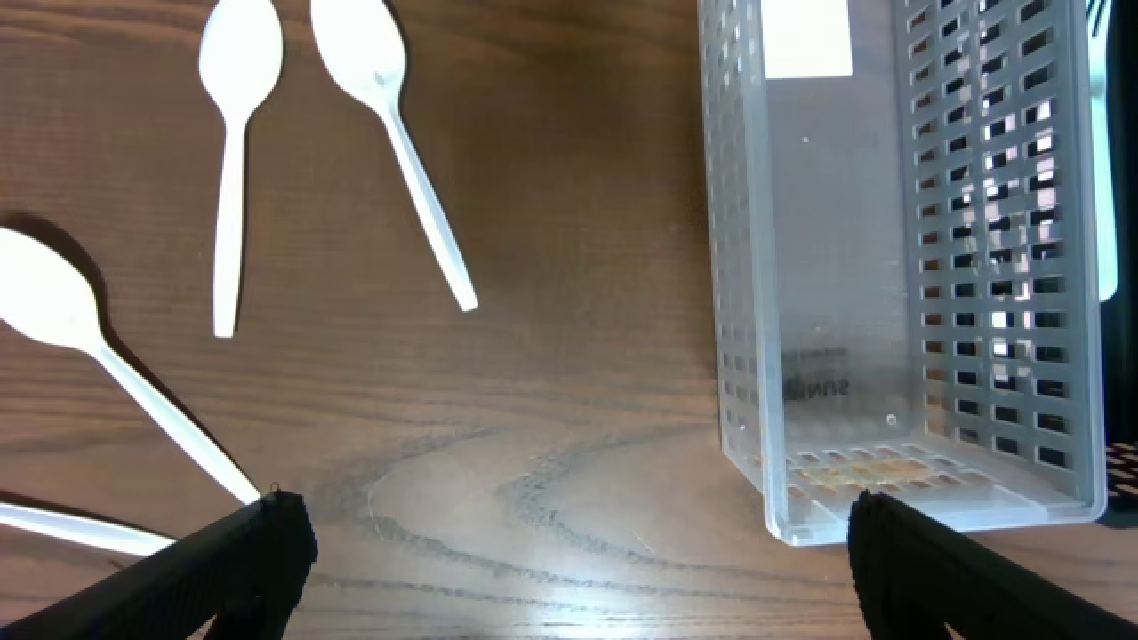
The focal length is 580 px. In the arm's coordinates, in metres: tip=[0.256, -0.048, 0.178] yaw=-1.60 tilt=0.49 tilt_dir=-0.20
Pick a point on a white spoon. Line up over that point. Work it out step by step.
White spoon: pixel (352, 47)
Where the gripper would land: (536, 397)
Offset right in the picture ≈ -0.091 m
Offset up in the picture ≈ 0.169 m
Picture right, in the arm's axes = (cos(yaw), sin(yaw)) = (cos(-1.60), sin(-1.60)) = (-0.029, -1.000)
Picture up, in the arm's axes = (-sin(yaw), cos(yaw)) = (1.000, -0.029)
Move = offset right × picture right + offset up × picture up = -0.091 × (-0.029, -1.000) + 0.169 × (1.000, -0.029) = (0.172, 0.086) m
Goal = tip + move = (0.256, -0.048) + (0.172, 0.086) = (0.428, 0.038) m
Length of the move = √(0.172² + 0.086²) = 0.192 m
Lined up before moving (within 0.02 m)? 0.192 ≥ 0.02, so no
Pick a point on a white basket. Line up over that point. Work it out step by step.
White basket: pixel (902, 207)
Where the gripper would land: (536, 397)
Offset right in the picture ≈ 0.191 m
Offset up in the picture ≈ 0.101 m
Picture right, in the arm's axes = (cos(yaw), sin(yaw)) = (cos(-1.60), sin(-1.60)) = (-0.029, -1.000)
Picture up, in the arm's axes = (-sin(yaw), cos(yaw)) = (1.000, -0.029)
Move = offset right × picture right + offset up × picture up = 0.191 × (-0.029, -1.000) + 0.101 × (1.000, -0.029) = (0.095, -0.194) m
Goal = tip + move = (0.256, -0.048) + (0.095, -0.194) = (0.351, -0.242) m
Length of the move = √(0.095² + (-0.194)²) = 0.216 m
Lined up before moving (within 0.02 m)? 0.216 ≥ 0.02, so no
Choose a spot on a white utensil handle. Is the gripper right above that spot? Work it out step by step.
White utensil handle: pixel (175, 424)
Where the gripper would land: (536, 397)
Offset right in the picture ≈ -0.173 m
Offset up in the picture ≈ -0.013 m
Picture right, in the arm's axes = (cos(yaw), sin(yaw)) = (cos(-1.60), sin(-1.60)) = (-0.029, -1.000)
Picture up, in the arm's axes = (-sin(yaw), cos(yaw)) = (1.000, -0.029)
Move = offset right × picture right + offset up × picture up = -0.173 × (-0.029, -1.000) + (-0.013) × (1.000, -0.029) = (-0.008, 0.173) m
Goal = tip + move = (0.256, -0.048) + (-0.008, 0.173) = (0.248, 0.125) m
Length of the move = √((-0.008)² + 0.173²) = 0.173 m
Lined up (within 0.02 m)? 0.173 ≥ 0.02, so no
